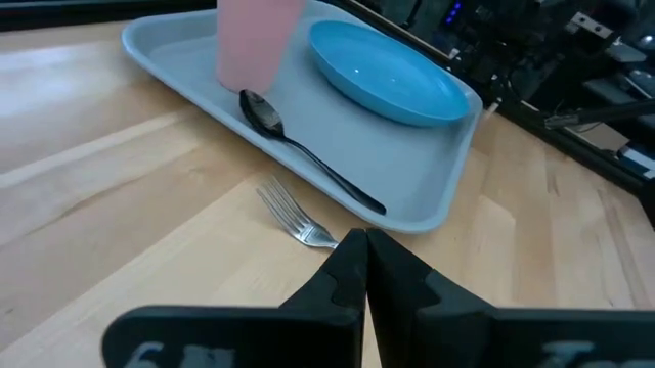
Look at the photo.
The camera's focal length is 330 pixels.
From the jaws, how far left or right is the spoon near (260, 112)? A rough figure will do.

Left 8 cm.

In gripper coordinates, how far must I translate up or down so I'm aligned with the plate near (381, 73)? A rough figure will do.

Up 5 cm.

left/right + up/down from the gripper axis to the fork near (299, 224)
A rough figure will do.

Left 3 cm, then down 6 cm.

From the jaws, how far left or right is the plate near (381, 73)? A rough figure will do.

Right 6 cm.

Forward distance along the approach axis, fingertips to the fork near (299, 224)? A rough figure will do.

13 cm.

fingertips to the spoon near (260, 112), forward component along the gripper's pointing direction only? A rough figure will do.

21 cm.

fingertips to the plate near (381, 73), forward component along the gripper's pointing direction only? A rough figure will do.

43 cm.

